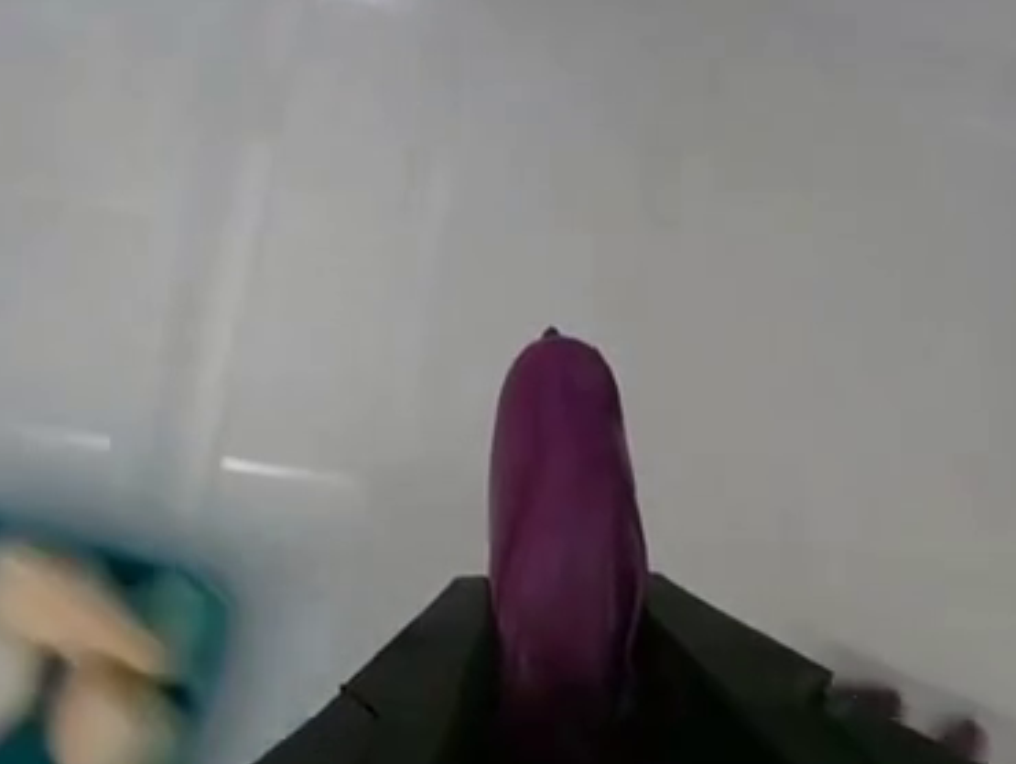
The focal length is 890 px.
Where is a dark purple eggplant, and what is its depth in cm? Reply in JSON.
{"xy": [569, 559], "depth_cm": 8.7}
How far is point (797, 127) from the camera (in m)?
0.346
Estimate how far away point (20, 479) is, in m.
0.315
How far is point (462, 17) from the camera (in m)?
0.334
